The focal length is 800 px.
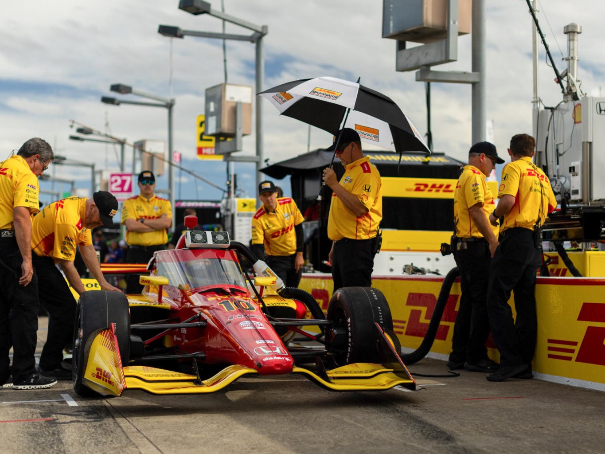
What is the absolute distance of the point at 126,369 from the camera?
519 cm

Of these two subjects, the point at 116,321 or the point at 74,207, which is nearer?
the point at 116,321

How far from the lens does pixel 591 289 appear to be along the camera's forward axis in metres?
6.37

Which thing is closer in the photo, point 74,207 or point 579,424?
point 579,424

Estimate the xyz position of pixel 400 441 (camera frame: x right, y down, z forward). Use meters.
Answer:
(0.53, 1.16, 4.33)

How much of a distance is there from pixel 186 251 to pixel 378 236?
1.66 m

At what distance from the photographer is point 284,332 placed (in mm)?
6984

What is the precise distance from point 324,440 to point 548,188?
3677 millimetres

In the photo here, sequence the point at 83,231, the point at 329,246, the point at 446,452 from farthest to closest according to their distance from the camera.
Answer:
1. the point at 329,246
2. the point at 83,231
3. the point at 446,452

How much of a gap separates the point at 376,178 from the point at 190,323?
7.10 feet

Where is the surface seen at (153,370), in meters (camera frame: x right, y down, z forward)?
(-0.99, 0.95, 5.30)

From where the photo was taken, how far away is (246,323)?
18.2 feet

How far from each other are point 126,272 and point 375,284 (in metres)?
2.86

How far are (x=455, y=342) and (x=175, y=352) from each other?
2.68 meters

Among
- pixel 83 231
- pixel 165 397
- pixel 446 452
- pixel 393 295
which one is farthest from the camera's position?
pixel 393 295

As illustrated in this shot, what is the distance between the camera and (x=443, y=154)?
50.1 ft

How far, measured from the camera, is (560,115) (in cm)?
1029

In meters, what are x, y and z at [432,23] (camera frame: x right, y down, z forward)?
(1.58, -2.47, 9.75)

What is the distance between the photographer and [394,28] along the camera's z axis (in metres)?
10.2

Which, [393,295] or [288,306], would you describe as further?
[393,295]

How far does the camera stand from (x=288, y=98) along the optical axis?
736cm

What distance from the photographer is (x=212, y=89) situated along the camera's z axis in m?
17.7

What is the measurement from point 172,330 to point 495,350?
304cm
